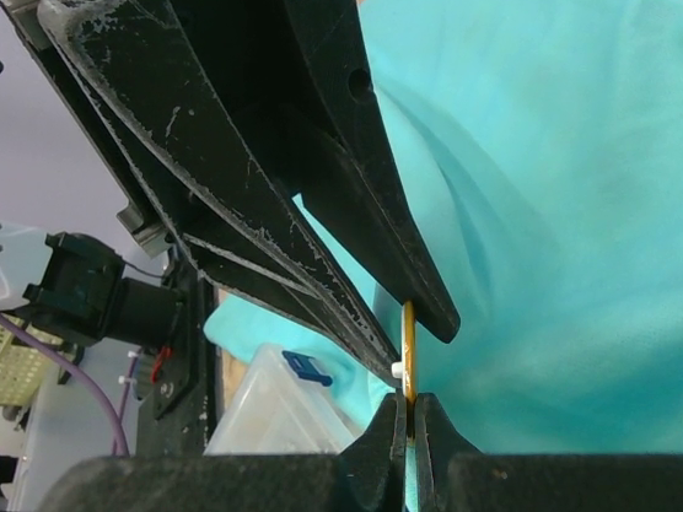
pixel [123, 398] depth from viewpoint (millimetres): 640
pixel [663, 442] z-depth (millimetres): 170
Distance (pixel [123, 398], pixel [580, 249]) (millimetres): 566
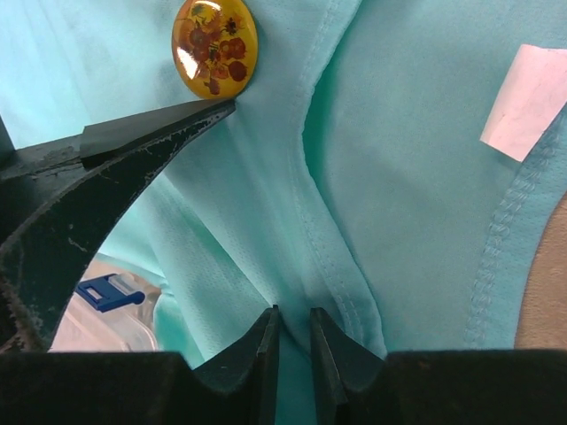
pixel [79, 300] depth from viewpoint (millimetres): 189
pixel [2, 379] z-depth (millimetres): 34
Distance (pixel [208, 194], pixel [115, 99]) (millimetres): 90
